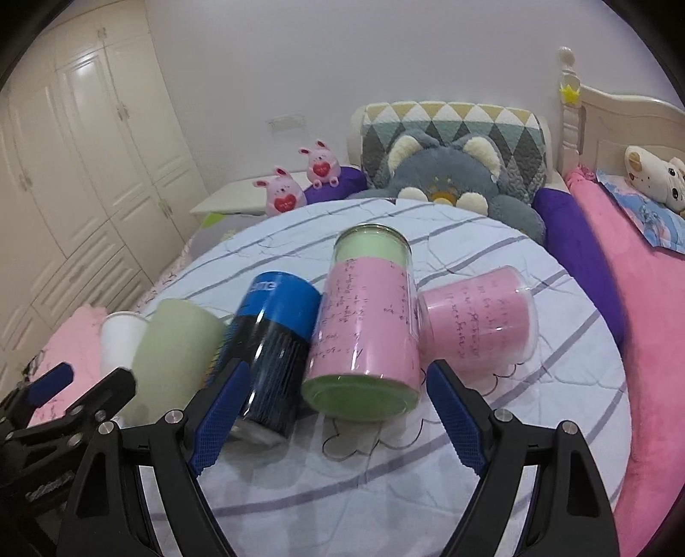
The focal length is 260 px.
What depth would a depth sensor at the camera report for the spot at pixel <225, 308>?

26.7 cm

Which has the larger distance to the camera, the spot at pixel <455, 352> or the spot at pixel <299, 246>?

The spot at pixel <299, 246>

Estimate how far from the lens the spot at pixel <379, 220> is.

32.2 cm

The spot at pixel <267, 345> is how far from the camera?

15.0 cm

